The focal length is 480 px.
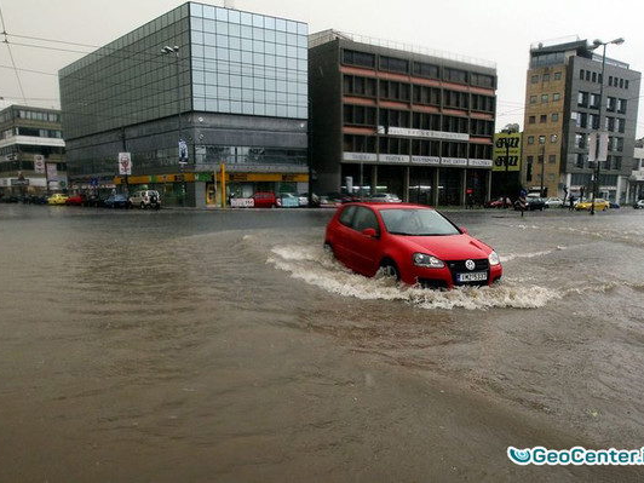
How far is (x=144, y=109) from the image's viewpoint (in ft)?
183

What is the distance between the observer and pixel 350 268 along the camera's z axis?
29.9ft

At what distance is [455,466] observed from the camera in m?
2.97

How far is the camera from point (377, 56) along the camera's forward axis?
183ft

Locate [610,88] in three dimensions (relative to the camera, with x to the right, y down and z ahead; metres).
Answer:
(46.06, -24.32, 76.61)

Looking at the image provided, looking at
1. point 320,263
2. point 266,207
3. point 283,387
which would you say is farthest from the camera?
point 266,207

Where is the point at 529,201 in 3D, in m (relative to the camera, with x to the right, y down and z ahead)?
(20.09, -3.86, 46.56)

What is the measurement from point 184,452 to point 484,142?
6824 centimetres

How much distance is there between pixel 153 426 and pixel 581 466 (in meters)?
2.87

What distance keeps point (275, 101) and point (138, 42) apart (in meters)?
18.1

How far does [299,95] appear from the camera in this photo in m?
53.4

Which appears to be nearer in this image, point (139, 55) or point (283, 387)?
point (283, 387)

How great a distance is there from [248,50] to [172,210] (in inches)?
784

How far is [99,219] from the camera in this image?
2636 cm

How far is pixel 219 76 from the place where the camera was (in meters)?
49.2

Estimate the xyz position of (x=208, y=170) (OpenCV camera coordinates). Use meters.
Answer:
(-11.24, -7.09, 48.24)

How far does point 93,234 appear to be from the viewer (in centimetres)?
1743

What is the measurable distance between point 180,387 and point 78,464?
1.19 m

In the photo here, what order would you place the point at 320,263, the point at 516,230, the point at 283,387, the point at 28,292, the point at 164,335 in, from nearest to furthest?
the point at 283,387, the point at 164,335, the point at 28,292, the point at 320,263, the point at 516,230

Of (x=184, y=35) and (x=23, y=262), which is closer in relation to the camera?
(x=23, y=262)

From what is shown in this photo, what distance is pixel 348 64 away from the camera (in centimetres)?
5403

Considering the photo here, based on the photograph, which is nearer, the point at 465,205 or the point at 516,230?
the point at 516,230

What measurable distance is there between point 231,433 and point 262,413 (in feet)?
1.15
